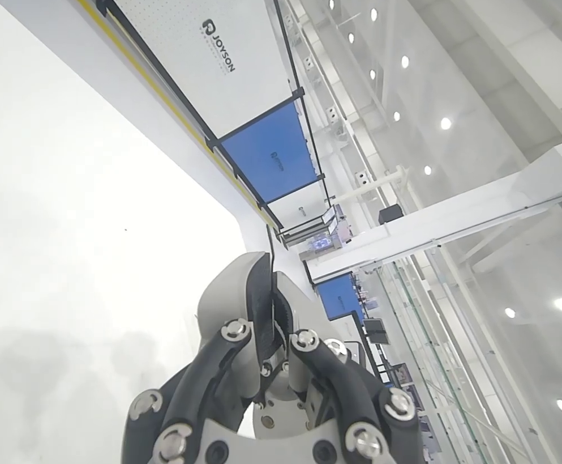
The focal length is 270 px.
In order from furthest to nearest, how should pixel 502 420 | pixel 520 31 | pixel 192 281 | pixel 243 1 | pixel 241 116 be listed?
1. pixel 502 420
2. pixel 520 31
3. pixel 241 116
4. pixel 243 1
5. pixel 192 281

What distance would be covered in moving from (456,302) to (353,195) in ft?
9.195

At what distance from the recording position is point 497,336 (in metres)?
4.234

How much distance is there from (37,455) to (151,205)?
32.0 cm

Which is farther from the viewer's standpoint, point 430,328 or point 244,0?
point 430,328

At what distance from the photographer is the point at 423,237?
394.3 centimetres

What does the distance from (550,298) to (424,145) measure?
9.853ft

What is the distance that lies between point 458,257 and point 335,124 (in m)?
3.559

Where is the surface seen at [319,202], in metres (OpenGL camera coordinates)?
(0.599, 0.431, -4.103)

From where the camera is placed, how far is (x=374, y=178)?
5.692m

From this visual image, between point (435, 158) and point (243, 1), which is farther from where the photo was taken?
point (435, 158)

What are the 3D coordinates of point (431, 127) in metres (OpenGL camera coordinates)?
(2.481, 1.680, -4.620)

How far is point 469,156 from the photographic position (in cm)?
397.4

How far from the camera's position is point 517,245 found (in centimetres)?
360.0

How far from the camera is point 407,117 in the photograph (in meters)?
5.135

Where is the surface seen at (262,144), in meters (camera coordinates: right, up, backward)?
(-0.194, 0.893, -2.846)

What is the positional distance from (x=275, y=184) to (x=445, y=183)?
310.1 cm

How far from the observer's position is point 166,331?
309mm

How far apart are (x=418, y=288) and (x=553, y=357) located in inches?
88.95

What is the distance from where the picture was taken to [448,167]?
445.7 cm

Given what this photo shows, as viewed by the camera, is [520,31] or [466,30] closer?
[520,31]

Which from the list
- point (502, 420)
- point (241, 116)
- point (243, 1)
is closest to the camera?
point (243, 1)

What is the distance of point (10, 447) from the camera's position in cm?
13.2
